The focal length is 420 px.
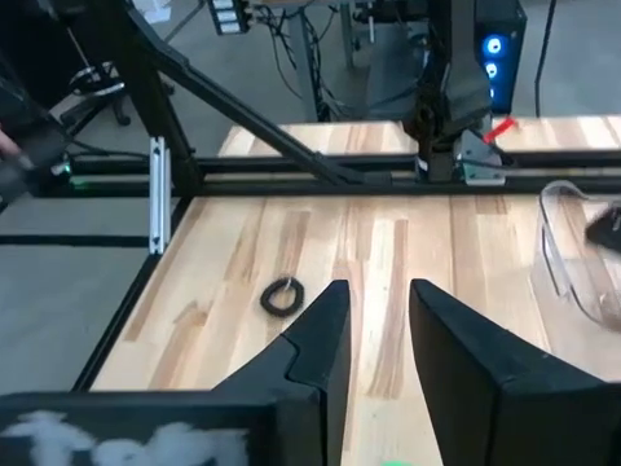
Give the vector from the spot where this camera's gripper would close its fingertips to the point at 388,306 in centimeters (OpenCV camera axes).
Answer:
(6.6, 6.2, 35.0)

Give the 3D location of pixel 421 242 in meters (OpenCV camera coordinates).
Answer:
(0.138, 0.012, 0.512)

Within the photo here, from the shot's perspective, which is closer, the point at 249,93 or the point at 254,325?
the point at 254,325

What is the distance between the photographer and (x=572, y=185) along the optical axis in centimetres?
51.7

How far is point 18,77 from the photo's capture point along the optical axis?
256.0 centimetres

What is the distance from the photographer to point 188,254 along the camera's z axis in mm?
568

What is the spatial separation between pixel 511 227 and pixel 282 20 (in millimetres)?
1298

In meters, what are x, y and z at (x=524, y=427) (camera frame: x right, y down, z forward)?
(0.028, 0.025, 0.052)

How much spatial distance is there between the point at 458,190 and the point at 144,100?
417 mm

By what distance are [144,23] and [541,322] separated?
53.2 centimetres

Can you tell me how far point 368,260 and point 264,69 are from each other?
2553 millimetres

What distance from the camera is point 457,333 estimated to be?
7.4 centimetres

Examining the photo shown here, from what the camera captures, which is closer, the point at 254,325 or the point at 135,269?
the point at 254,325

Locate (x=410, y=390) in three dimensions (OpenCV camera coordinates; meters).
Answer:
(0.095, 0.148, 0.389)

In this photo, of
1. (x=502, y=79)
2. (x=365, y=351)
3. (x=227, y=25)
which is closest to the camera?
(x=365, y=351)

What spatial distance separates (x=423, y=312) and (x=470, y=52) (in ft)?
1.39

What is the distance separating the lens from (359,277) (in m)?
0.49

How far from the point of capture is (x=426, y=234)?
20.44 inches

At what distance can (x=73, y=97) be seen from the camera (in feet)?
9.54

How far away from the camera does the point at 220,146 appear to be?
2.398 feet

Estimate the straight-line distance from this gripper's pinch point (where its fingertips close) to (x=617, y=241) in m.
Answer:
0.24

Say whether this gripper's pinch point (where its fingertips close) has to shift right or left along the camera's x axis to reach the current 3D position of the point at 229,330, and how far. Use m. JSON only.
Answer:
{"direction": "left", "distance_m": 0.108}

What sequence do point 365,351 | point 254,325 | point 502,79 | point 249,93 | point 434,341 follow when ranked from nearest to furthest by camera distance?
point 434,341 < point 365,351 < point 254,325 < point 502,79 < point 249,93

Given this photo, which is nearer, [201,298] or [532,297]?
[532,297]

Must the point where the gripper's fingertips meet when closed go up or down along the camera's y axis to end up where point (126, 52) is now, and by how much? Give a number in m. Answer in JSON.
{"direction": "up", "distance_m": 0.221}

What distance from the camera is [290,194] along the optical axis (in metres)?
0.61

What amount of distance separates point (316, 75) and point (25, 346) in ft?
4.78
